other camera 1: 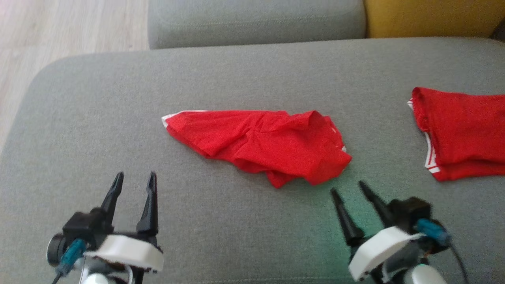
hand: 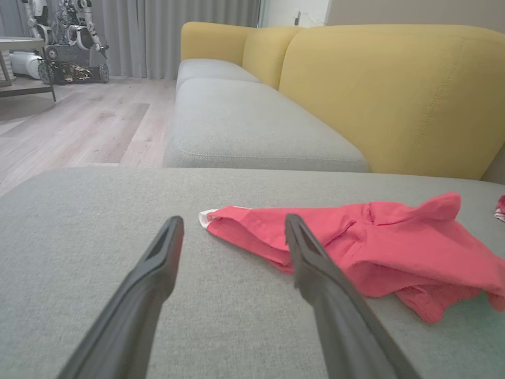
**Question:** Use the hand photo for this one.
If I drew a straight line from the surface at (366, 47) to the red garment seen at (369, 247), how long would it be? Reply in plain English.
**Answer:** Close to 828 mm.

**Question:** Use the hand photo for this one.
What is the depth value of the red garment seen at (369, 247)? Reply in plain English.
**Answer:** Somewhere near 253 mm.

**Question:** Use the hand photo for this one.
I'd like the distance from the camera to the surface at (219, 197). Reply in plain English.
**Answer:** Maybe 377 mm.

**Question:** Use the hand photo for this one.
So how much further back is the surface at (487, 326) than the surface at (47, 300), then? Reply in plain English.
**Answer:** My estimate is 44 mm.

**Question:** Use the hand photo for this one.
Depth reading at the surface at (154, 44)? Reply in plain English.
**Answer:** Depth: 3247 mm.

